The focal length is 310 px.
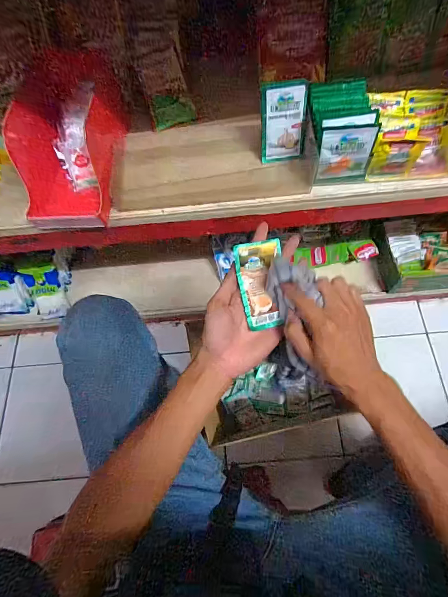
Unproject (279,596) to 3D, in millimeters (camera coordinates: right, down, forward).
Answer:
(66, 353, 355)

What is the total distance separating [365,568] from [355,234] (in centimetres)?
72.7

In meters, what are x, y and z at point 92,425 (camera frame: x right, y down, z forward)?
(-0.172, 0.167, 0.412)

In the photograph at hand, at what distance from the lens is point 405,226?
81.7cm

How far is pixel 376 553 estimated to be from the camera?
357 millimetres

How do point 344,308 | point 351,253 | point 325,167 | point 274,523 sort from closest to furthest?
point 344,308 < point 274,523 < point 325,167 < point 351,253

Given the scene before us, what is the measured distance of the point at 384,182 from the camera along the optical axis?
1.553ft

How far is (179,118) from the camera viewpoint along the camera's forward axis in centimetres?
57.4

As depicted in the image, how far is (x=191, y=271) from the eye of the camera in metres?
0.944

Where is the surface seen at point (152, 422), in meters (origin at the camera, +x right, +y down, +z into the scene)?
(-0.081, 0.142, 0.355)

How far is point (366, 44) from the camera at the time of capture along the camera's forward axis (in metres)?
0.540

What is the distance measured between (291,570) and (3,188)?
0.714m

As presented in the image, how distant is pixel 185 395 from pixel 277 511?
20.7 centimetres

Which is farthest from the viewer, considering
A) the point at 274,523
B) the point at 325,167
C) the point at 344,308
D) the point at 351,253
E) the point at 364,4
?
the point at 351,253

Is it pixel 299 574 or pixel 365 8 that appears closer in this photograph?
pixel 299 574

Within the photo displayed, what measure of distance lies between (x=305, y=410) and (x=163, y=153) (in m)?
0.665

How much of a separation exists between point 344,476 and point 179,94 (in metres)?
0.827

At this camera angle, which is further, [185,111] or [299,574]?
[185,111]

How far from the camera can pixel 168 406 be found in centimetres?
36.1

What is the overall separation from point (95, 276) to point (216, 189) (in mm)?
510

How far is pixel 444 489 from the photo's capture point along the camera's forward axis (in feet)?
0.986

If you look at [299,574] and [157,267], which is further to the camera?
[157,267]

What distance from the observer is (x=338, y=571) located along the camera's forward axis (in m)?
0.361
